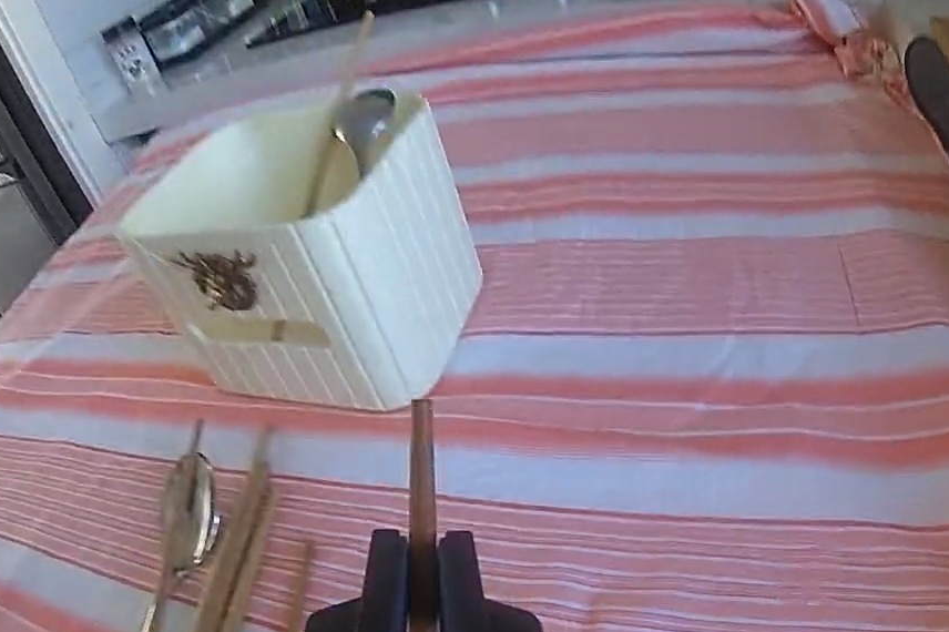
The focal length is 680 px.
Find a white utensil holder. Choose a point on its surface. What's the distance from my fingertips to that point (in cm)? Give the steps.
Where the fingertips would meet: at (423, 556), depth ≈ 12.9 cm
White utensil holder: at (346, 304), depth ≈ 30.9 cm
Ahead = object depth − fingertip depth = 30.9 − 12.9 = 18.0 cm
Right of the fingertips ≈ -3.3 cm
Down from the fingertips ≈ -6.5 cm
Straight-line distance = √(ahead² + right² + down²) = √(18.0² + (-3.3)² + (-6.5)²) = 19.4 cm
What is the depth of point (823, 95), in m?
0.453
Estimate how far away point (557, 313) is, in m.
0.371
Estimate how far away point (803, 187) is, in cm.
38.2
